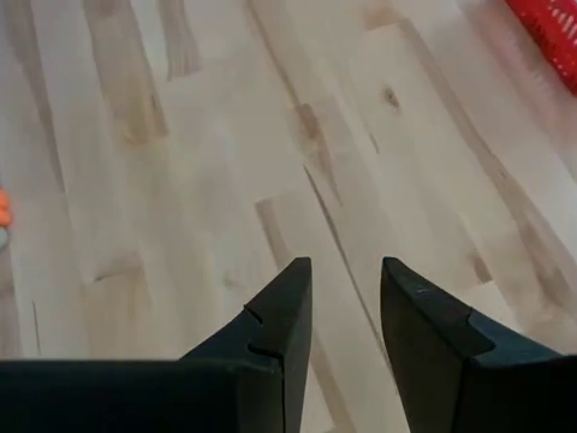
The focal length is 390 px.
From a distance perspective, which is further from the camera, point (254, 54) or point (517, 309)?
point (254, 54)

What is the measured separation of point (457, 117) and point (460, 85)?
29 millimetres

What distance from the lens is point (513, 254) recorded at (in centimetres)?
25.4

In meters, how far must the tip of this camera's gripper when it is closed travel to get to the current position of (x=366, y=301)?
0.16

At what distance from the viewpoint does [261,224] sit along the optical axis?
0.28 metres

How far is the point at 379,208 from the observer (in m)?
0.28

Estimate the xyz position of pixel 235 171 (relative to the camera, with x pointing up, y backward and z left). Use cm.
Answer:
(3.4, -29.6, 3.9)

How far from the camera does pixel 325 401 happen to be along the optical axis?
24.0 centimetres

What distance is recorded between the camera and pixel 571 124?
10.94 inches

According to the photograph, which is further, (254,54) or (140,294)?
(254,54)

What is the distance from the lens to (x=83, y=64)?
34.5 centimetres

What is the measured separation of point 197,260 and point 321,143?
0.405 feet

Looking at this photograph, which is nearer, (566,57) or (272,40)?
(566,57)

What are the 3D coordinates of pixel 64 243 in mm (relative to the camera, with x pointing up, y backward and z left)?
(-20, -294, 161)

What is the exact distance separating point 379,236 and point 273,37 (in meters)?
0.19

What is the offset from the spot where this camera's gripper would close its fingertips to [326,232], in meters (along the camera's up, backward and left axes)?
(0.007, -0.166, -0.008)

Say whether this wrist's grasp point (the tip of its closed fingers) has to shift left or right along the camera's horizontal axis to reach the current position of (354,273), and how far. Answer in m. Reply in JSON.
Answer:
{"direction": "right", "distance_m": 0.026}

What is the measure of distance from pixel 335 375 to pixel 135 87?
0.892 feet

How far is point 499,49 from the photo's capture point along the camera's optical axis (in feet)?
1.00

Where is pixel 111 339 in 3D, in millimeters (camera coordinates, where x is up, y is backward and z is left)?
(-82, -268, 117)

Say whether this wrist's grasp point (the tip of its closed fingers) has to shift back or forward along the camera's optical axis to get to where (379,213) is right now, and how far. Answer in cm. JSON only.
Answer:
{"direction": "forward", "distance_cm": 16.5}

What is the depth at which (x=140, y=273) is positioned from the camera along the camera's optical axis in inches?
11.04

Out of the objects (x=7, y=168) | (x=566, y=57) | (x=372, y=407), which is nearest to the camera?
(x=372, y=407)

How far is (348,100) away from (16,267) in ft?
0.89

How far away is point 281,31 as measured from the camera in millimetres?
334

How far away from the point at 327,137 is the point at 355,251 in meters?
0.09

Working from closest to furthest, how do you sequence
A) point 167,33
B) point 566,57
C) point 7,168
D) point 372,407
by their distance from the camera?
point 372,407, point 566,57, point 7,168, point 167,33
